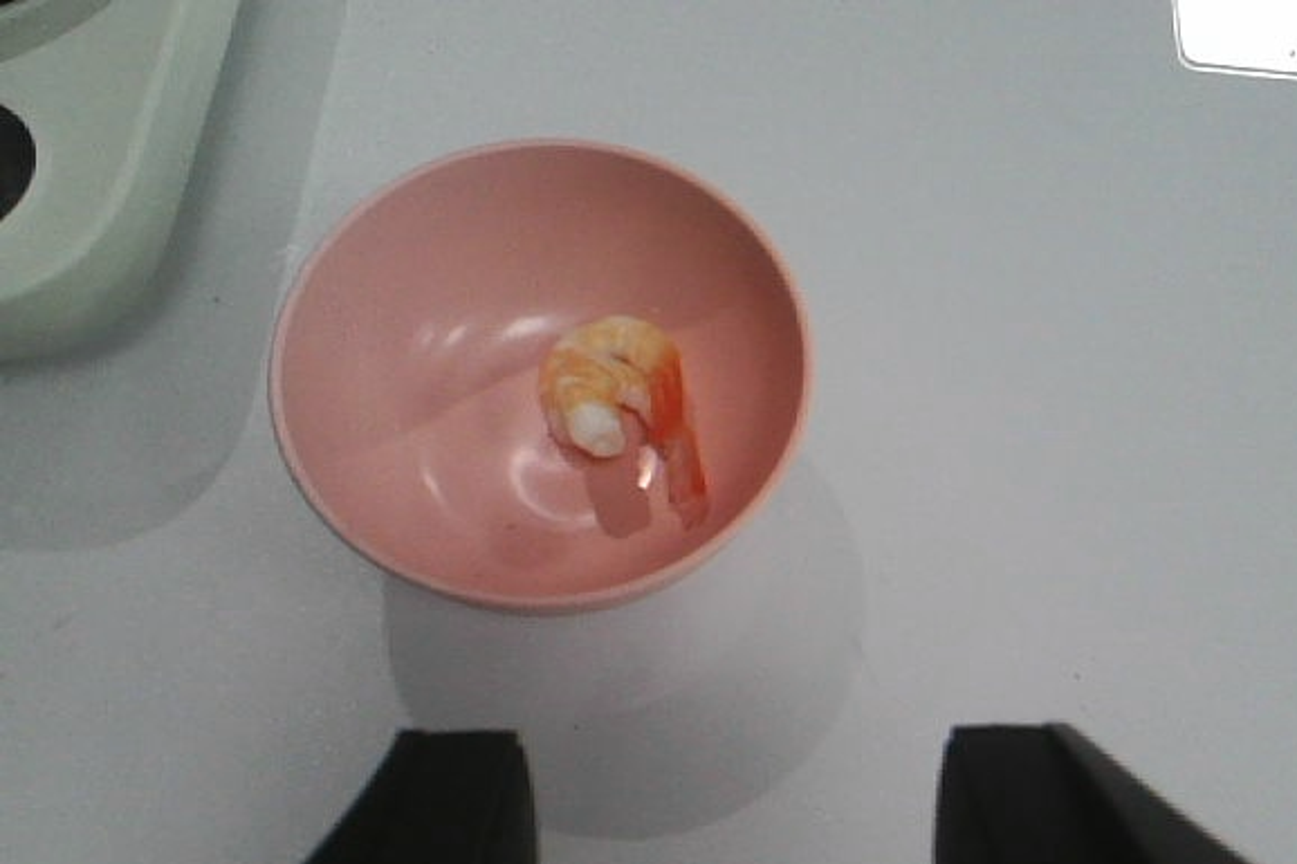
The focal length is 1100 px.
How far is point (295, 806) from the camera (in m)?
0.29
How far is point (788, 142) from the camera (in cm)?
38.2
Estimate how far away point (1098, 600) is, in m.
0.32
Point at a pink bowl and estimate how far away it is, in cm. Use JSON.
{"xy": [420, 319], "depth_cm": 31.3}
